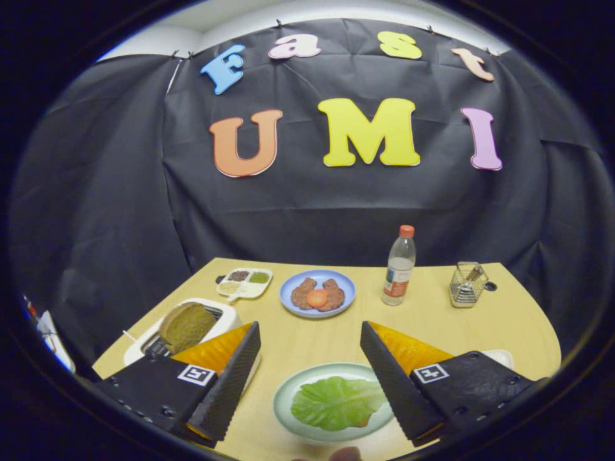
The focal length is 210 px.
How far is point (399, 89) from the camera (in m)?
0.545
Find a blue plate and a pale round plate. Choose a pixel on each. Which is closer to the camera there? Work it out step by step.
Blue plate: at (319, 274), depth: about 62.3 cm
Pale round plate: at (347, 370), depth: about 28.5 cm
Compare the depths: 28.5 < 62.3
Closer to the camera: pale round plate
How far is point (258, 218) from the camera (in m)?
0.823
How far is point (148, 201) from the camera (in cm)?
70.6
